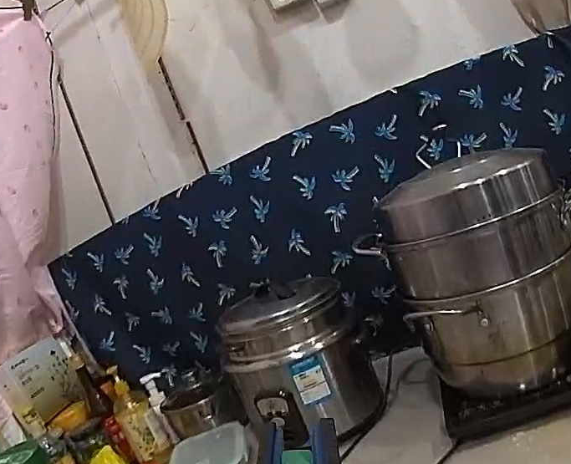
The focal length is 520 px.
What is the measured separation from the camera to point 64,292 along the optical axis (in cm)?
121.9

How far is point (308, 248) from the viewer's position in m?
1.060

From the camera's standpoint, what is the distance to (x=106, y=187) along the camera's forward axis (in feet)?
4.134

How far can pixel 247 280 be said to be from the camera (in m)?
1.105

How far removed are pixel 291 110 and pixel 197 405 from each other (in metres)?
0.668

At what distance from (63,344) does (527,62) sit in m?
1.250

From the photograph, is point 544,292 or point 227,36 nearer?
point 544,292

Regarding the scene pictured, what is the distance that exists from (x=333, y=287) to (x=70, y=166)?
80.8 centimetres

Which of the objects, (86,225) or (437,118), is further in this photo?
(86,225)

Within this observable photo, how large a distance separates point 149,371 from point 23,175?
58.3 cm

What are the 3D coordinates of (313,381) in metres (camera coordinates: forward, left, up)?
(0.794, -0.043, -0.236)

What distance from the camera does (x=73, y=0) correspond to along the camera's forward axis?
1.206 metres

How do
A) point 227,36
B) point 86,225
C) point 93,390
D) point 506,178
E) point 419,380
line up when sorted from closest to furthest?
point 506,178, point 419,380, point 93,390, point 227,36, point 86,225

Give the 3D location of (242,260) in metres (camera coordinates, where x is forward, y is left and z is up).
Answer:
(1.098, 0.090, -0.060)

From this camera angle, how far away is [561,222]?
62.8cm

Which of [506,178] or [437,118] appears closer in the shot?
[506,178]

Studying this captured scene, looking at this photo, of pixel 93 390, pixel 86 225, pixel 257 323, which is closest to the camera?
pixel 257 323

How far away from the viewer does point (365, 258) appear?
1.041 m

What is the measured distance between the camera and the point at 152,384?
44.09 inches

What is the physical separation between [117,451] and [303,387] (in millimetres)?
457

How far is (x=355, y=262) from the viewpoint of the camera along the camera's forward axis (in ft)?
3.431

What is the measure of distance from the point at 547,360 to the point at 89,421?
0.887 metres

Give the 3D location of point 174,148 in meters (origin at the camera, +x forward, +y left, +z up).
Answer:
(1.211, 0.263, 0.203)
